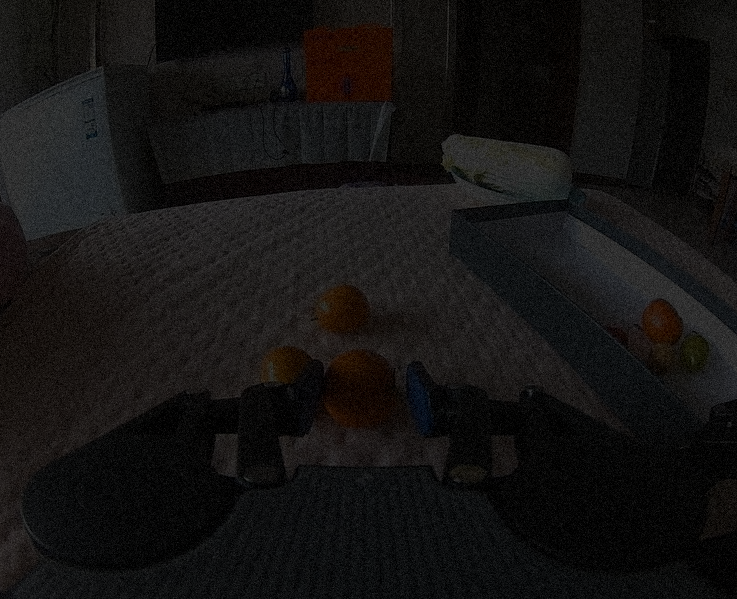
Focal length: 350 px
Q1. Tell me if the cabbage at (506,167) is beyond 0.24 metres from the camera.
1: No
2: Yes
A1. 2

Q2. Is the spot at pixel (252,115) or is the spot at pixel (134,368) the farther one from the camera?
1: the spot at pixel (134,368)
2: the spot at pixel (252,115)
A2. 2

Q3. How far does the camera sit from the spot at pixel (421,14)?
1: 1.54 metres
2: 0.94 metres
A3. 1

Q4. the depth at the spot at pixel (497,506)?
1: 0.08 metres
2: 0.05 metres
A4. 2

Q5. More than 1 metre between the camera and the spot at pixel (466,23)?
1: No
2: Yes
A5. 2

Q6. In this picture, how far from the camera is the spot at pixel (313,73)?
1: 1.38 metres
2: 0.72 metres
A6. 1

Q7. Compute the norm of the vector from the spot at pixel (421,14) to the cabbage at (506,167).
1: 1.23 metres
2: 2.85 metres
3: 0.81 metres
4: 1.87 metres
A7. 4

